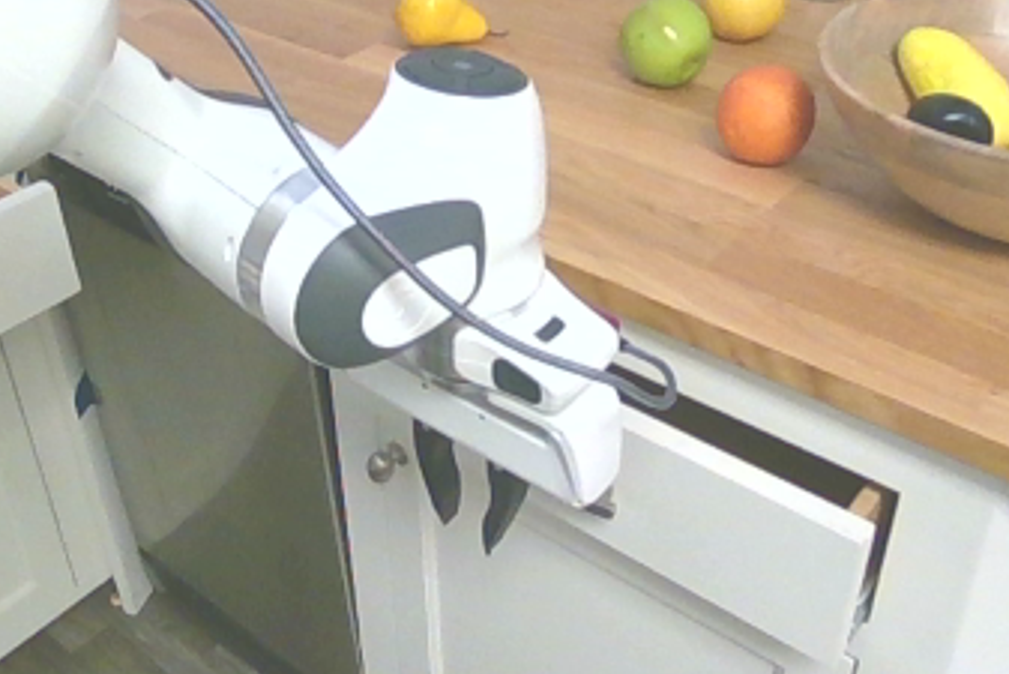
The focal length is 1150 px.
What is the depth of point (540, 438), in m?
0.66
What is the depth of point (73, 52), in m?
0.37
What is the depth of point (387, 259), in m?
0.52
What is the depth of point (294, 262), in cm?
52.7
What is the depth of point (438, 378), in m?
0.70
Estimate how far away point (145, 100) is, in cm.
54.0
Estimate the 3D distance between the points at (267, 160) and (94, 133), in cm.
8.3
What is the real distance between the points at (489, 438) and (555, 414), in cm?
8.1
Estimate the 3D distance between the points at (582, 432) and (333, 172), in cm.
20.2
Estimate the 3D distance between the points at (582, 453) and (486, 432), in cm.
8.0
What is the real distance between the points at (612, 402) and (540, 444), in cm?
5.1
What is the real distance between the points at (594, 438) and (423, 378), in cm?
12.7
